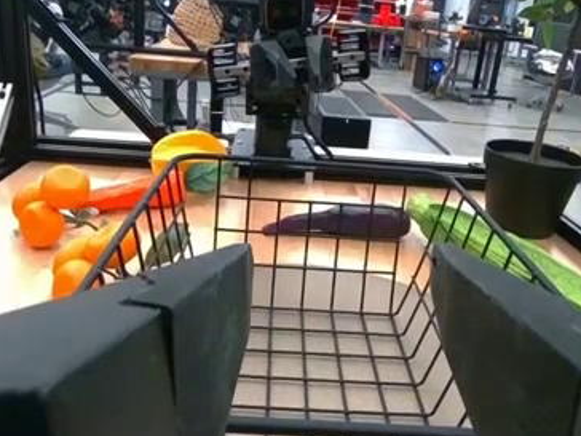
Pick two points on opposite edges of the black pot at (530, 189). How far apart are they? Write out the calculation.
True size ≈ 9.7 cm
Opposite edges: (487, 177), (566, 199)
Size in the image = √((566 - 487)² + (199 - 177)²) = 82 px
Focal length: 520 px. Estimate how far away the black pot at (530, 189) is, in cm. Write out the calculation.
Depth = focal length · true size / size in the image = 520 · 9.7 / 82 = 61.5 cm
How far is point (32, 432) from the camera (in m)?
0.037
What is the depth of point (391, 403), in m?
0.346
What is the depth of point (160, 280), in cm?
7.6
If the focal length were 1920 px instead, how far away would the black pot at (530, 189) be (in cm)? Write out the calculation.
Depth = focal length · true size / size in the image = 1920 · 9.7 / 82 = 227.1 cm
